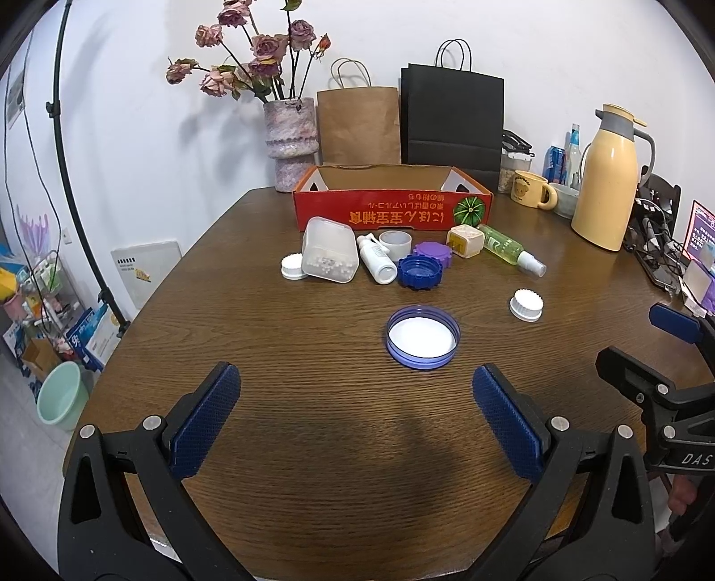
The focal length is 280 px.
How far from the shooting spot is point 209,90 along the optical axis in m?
0.40

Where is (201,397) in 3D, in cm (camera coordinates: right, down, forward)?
(-5.0, 3.7, 7.4)

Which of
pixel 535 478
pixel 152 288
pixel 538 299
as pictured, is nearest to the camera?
pixel 535 478

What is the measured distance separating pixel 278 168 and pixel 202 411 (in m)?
0.66

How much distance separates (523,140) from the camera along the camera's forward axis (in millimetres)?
605

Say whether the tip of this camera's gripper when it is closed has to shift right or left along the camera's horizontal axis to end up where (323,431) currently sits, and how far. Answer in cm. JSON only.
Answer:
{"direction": "left", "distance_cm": 2.3}

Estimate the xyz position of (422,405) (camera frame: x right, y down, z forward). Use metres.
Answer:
(0.051, 0.093, 0.191)

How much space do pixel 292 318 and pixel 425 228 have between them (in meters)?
0.27

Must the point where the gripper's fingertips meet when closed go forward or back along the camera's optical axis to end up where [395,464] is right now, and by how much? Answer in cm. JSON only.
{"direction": "forward", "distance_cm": 2.3}

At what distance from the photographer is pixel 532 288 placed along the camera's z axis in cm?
30.3

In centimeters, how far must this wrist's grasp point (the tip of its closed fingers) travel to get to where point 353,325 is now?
13.6

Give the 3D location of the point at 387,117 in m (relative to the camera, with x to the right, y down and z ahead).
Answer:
(0.078, -0.406, 0.586)

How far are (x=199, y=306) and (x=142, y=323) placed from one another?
8.6 cm

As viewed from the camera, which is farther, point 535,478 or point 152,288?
point 152,288

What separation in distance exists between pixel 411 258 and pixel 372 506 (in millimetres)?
269

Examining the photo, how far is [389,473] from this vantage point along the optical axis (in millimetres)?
148

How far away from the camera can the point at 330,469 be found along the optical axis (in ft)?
0.50

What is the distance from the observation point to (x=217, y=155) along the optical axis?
0.68 metres

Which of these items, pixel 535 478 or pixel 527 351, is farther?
pixel 527 351

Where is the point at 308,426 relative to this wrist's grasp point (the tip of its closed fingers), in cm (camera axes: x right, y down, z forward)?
(-3.4, 7.0, 4.9)

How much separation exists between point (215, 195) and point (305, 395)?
0.76 meters

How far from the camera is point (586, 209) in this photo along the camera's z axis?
0.41m

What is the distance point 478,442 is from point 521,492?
0.05 metres

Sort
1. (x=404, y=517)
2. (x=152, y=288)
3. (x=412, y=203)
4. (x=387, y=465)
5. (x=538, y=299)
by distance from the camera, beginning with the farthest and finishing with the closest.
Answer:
(x=152, y=288) → (x=412, y=203) → (x=538, y=299) → (x=387, y=465) → (x=404, y=517)

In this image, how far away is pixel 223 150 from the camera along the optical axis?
2.195 ft

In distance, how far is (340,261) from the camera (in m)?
0.31

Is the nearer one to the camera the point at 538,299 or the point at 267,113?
the point at 538,299
